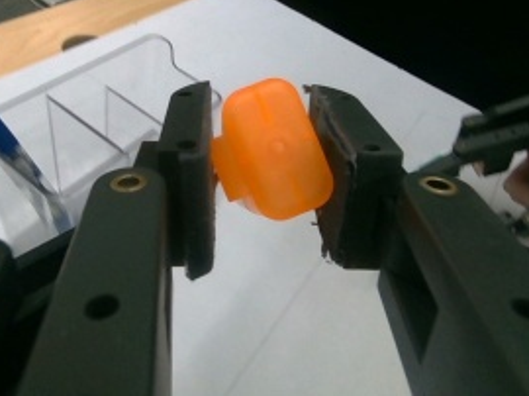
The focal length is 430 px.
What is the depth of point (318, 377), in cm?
24.8
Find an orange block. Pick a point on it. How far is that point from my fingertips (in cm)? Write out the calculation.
Where the fingertips would meet: pixel (250, 142), depth ≈ 10.8 cm
Orange block: pixel (267, 153), depth ≈ 9.5 cm
Ahead = object depth - fingertip depth = 9.5 - 10.8 = -1.3 cm
Right of the fingertips ≈ 0.3 cm
Down from the fingertips ≈ 0.3 cm
Distance = √(ahead² + right² + down²) = √((-1.3)² + 0.3² + 0.3²) = 1.4 cm
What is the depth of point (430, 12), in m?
0.812
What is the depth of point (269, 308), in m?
0.270
